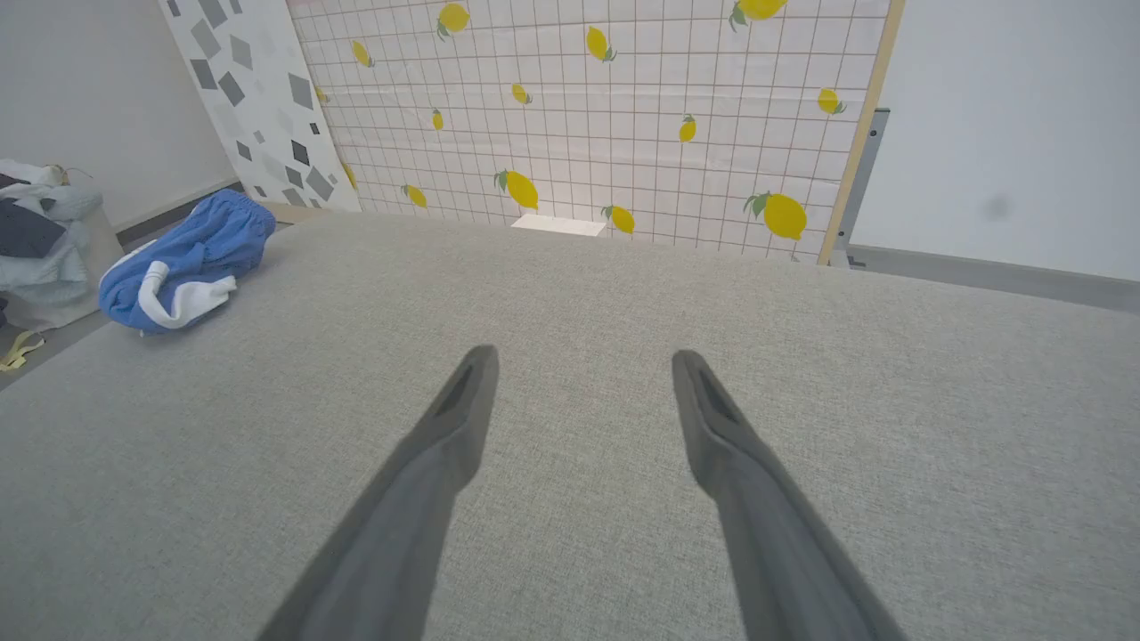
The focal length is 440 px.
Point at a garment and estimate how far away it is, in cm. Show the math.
Pixel: (182, 262)
Edges: (117, 322), (269, 211)
Apparent size = √((269 - 117)² + (322 - 211)²) = 188 px
Real size ≈ 16.8 cm
Distance = focal length · real size / apparent size = 440 · 16.8 / 188 = 39.3 cm
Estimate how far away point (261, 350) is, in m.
0.351
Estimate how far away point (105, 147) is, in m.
1.374
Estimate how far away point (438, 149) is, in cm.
105.2
